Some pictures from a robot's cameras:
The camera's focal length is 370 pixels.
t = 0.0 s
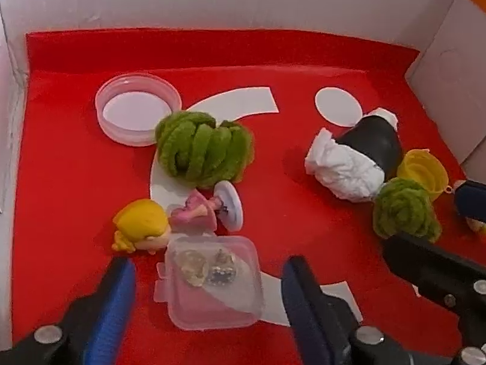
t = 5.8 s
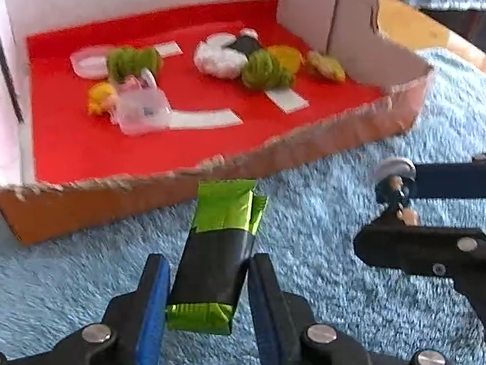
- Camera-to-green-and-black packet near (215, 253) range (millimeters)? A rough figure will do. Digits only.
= 120
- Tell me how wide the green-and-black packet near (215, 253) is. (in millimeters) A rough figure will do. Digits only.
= 21
